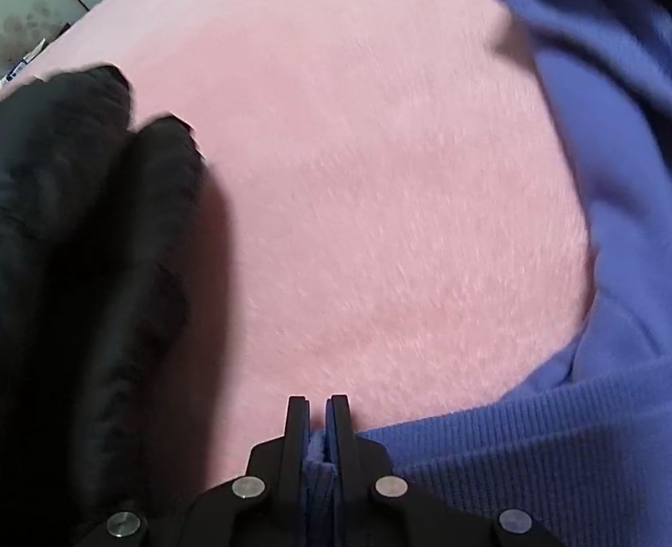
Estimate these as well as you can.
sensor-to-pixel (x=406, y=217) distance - 6.3 inches
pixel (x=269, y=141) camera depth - 8.2 inches
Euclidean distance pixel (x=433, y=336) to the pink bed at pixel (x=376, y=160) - 3.4 inches
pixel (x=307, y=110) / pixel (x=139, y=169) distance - 4.5 inches
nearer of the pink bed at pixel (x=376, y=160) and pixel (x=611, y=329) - pixel (x=611, y=329)
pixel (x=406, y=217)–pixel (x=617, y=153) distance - 3.6 inches
